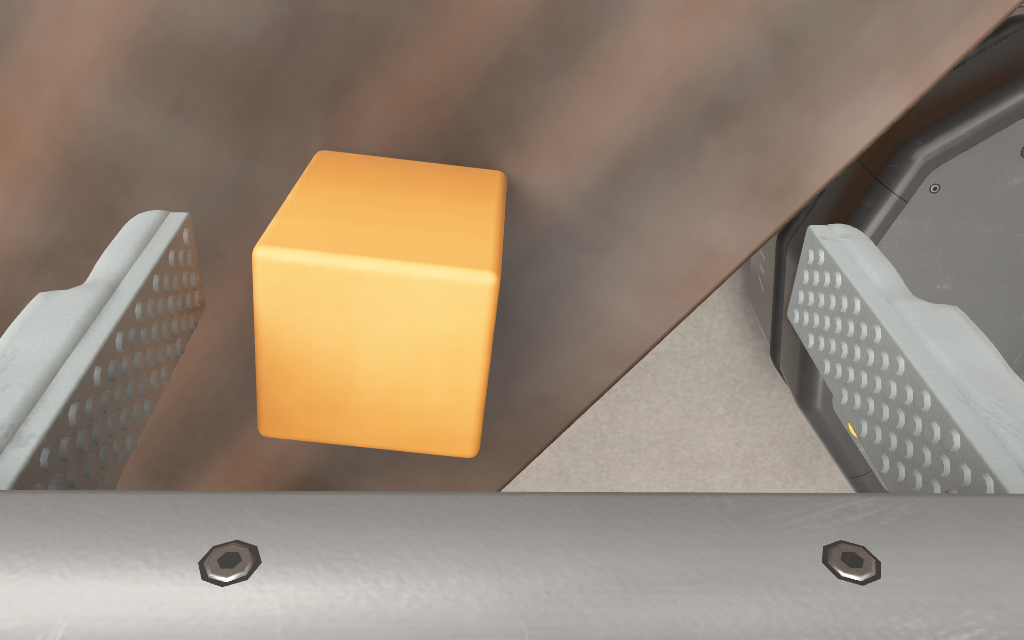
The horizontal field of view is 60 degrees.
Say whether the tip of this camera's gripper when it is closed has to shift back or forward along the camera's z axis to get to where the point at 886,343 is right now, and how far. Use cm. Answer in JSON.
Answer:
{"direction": "back", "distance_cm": 3.3}

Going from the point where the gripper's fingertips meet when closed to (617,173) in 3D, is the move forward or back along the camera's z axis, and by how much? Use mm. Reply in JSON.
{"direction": "forward", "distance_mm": 20}

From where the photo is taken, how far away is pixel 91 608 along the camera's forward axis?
0.215 feet

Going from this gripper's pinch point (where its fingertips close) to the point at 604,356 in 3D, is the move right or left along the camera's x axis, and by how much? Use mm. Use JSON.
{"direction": "right", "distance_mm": 23}

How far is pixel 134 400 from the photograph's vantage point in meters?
0.130

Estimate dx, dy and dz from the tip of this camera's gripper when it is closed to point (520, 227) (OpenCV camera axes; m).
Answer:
(0.004, -0.010, 0.026)

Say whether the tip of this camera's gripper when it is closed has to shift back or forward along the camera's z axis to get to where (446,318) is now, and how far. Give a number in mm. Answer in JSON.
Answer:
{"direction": "back", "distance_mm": 20}

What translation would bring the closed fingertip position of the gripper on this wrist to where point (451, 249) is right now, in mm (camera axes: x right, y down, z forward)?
(-8, -2, -17)

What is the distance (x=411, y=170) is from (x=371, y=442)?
55 millimetres

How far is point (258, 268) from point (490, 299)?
37 mm

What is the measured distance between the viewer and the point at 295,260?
0.456 ft

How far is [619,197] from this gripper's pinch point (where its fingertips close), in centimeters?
3.7

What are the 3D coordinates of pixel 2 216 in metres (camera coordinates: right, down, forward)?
(-0.111, -0.022, 0.191)

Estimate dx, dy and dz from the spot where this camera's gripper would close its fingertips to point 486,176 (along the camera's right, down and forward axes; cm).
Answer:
(-0.3, -1.9, 1.4)

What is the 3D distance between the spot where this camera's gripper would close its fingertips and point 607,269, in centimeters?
3.8

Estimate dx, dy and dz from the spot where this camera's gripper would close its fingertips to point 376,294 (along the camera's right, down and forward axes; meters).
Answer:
(-0.020, 0.006, -0.022)

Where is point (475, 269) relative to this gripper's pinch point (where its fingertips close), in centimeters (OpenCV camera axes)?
(-0.4, 0.2, -2.3)

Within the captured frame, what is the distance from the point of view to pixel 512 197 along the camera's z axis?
0.186 meters

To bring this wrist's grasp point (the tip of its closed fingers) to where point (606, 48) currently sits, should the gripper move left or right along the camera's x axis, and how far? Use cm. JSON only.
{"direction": "right", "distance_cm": 2.0}

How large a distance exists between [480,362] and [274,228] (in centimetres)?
4.1
